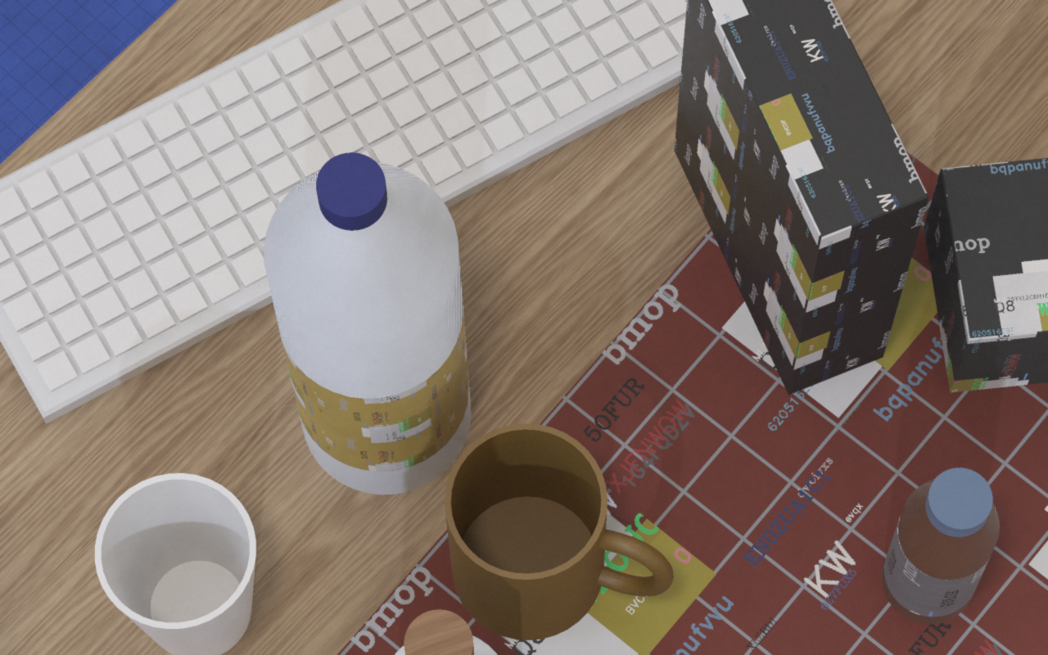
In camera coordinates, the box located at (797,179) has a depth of 1.49 metres.
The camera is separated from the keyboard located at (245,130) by 1.72 metres.
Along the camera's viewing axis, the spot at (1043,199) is 1.64 metres out.
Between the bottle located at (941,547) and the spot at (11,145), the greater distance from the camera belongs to the spot at (11,145).
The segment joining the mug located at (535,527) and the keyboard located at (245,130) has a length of 0.26 metres.
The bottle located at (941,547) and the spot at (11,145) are 1.21 metres apart.
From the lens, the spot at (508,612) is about 1.60 metres away.
